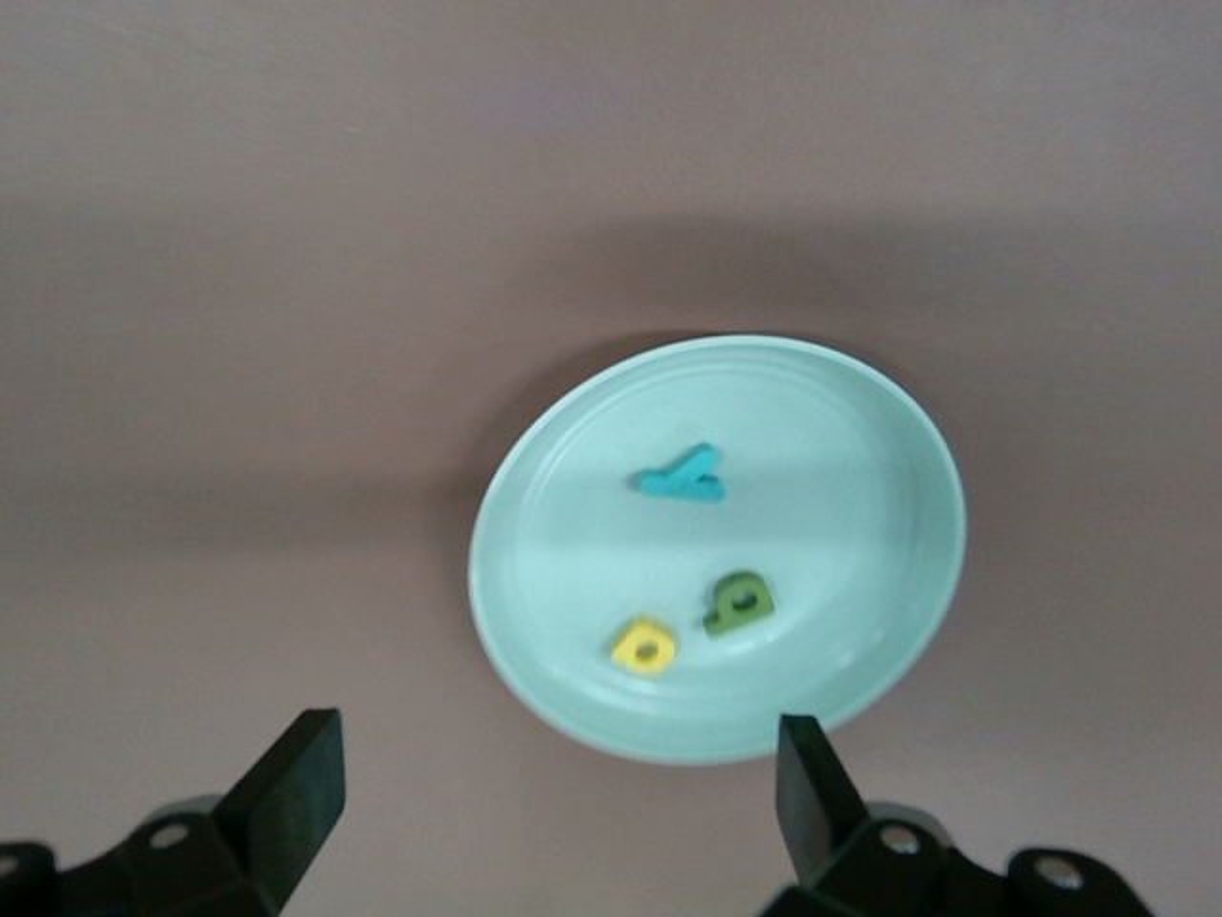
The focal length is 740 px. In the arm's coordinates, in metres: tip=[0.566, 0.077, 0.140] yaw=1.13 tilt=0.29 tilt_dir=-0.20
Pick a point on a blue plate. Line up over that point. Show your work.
Blue plate: pixel (812, 476)
Spot straight below the gripper: (558, 479)
Error right in the picture: about 0.103 m
Error up in the picture: about -0.005 m
Picture right, in the arm's axes = (cos(yaw), sin(yaw)) = (cos(1.13), sin(1.13)) = (0.427, 0.904)
Picture up, in the arm's axes = (-sin(yaw), cos(yaw)) = (-0.904, 0.427)
Move = error right * picture right + error up * picture up = 0.103 * (0.427, 0.904) + (-0.005) * (-0.904, 0.427) = (0.049, 0.091) m
New position = tip + move = (0.566, 0.077) + (0.049, 0.091) = (0.615, 0.168) m
Length of the move = sqrt(0.049^2 + 0.091^2) = 0.103 m
Lined up to begin with (within 0.02 m)? 0.103 >= 0.02, so no
